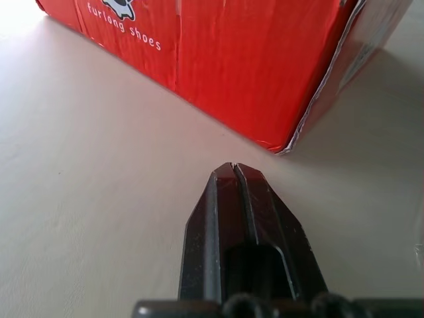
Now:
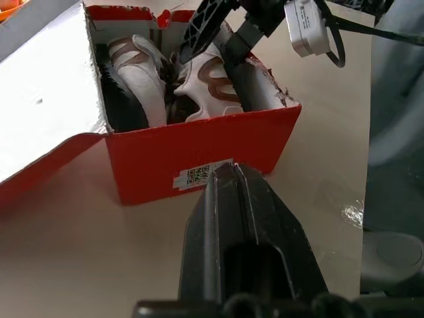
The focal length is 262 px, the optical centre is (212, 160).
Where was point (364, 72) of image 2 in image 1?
out of view
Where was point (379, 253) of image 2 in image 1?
out of view
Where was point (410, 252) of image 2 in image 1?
out of view
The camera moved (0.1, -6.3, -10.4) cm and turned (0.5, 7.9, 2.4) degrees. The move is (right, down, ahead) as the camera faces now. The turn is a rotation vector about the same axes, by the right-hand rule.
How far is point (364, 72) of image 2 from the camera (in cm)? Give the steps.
Same point in image 1: out of view, so can't triangulate
Estimated depth ~ 41.5 cm
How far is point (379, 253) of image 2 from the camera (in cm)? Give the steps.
Same point in image 1: out of view, so can't triangulate
Estimated depth ~ 36.0 cm
